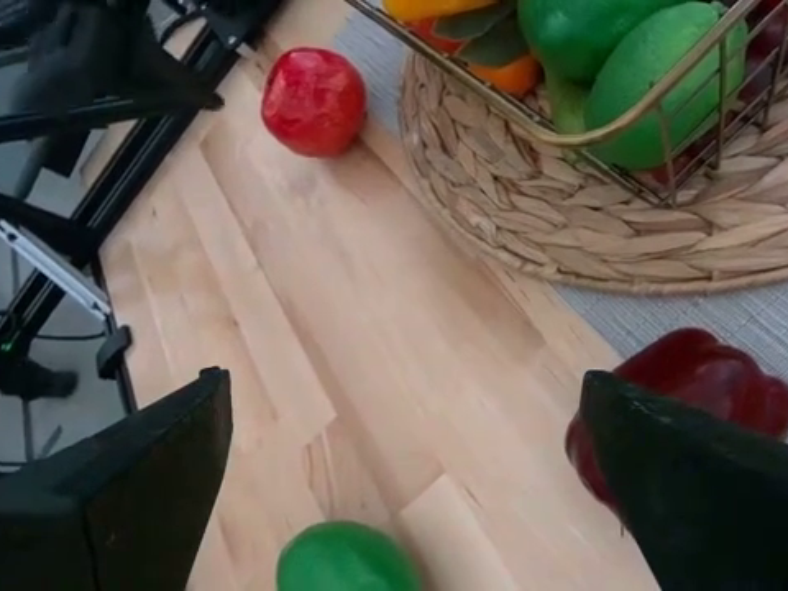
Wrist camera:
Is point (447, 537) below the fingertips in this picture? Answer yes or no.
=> yes
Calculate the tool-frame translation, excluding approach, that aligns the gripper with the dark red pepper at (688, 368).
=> right by 115 millimetres, then down by 41 millimetres
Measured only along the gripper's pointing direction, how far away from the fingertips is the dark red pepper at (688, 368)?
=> 86 millimetres
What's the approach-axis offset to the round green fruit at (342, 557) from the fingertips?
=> 115 millimetres
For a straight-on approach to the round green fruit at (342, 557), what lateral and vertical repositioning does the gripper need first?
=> left by 23 millimetres, then down by 166 millimetres
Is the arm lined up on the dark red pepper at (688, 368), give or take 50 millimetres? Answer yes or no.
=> no
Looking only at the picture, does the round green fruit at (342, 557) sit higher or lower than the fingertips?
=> lower
